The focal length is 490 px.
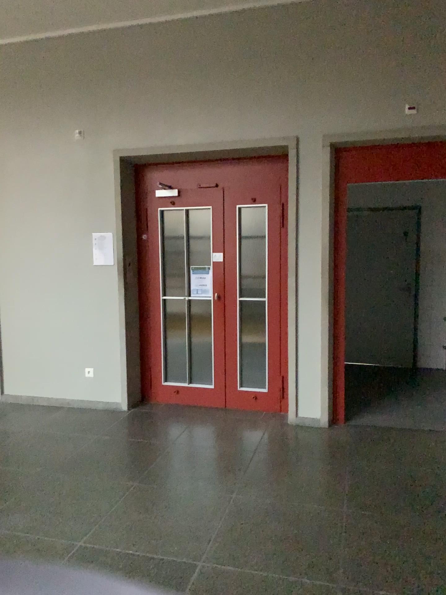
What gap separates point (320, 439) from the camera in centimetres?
395

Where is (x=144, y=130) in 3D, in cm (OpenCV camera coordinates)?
(-71, -147, 450)

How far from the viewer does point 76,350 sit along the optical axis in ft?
16.0

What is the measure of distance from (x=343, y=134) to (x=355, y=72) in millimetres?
497

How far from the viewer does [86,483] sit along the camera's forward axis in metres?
3.22

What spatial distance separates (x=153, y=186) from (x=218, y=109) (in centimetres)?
96

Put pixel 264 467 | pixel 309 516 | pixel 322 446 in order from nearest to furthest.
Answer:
pixel 309 516 < pixel 264 467 < pixel 322 446

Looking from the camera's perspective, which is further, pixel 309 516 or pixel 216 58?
pixel 216 58

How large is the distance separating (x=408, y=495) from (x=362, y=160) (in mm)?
2578

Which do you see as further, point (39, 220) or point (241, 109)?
point (39, 220)

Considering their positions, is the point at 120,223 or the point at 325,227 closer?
the point at 325,227

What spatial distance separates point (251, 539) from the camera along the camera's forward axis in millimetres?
2607

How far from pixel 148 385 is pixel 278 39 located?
3.35m

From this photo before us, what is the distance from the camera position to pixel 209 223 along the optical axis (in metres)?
4.68

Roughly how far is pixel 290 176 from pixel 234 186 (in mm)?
607

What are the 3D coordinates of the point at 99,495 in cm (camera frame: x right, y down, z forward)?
(-76, 127, 307)

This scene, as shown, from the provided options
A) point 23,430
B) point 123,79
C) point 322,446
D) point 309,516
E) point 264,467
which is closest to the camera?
point 309,516

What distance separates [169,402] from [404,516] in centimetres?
259

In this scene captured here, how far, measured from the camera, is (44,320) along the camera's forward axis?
4.92 metres

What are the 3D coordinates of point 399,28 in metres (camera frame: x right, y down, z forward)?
(1.39, -2.05, 3.84)

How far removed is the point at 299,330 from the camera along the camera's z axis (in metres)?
4.25

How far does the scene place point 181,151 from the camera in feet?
14.5

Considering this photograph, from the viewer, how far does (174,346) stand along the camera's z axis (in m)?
4.96
